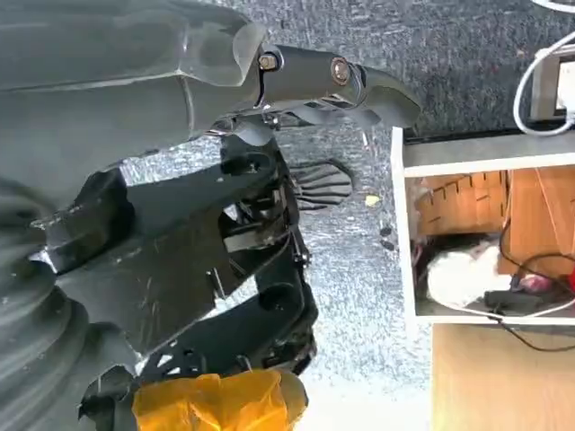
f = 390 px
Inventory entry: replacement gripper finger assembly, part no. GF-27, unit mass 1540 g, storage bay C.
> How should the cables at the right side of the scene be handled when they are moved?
They should be lifted gently and kept free of snags rather than pulled hard.
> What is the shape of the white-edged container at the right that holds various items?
Rectangular
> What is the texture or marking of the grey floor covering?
Speckled, carpet-like
> Give me the depth of the surface at (539,231). Answer in centimeters.
80.0
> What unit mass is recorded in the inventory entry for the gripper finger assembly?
1540 g
